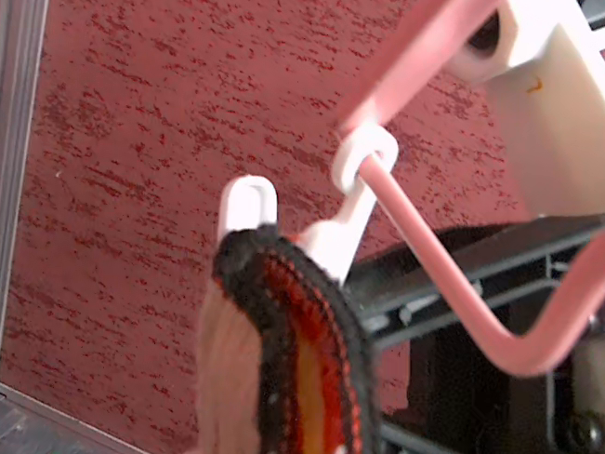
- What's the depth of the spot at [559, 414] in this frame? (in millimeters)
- 136 millimeters.
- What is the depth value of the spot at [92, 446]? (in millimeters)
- 608 millimeters.
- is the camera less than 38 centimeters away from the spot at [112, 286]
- No.
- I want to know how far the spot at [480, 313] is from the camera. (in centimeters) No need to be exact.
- 12 centimeters.
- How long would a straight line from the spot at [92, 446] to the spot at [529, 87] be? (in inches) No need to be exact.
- 22 inches.
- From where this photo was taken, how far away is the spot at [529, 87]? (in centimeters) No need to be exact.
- 17 centimeters.
